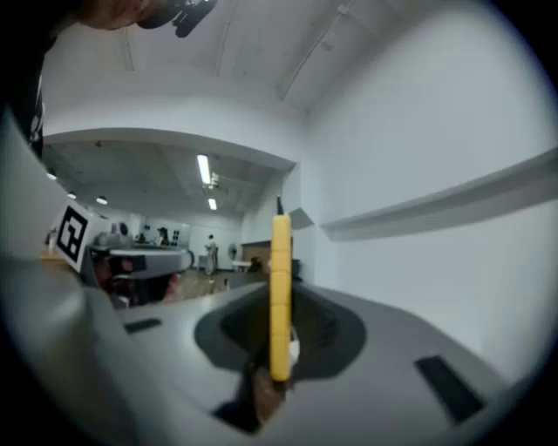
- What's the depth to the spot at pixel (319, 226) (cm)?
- It's about 112.0 centimeters away.
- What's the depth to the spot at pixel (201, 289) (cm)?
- It's about 313.5 centimeters away.
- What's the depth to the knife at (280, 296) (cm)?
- It's about 9.5 centimeters away.
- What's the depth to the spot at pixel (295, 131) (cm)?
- It's about 141.8 centimeters away.
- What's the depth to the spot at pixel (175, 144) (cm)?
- It's about 97.5 centimeters away.
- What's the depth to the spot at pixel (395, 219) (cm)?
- It's about 64.8 centimeters away.
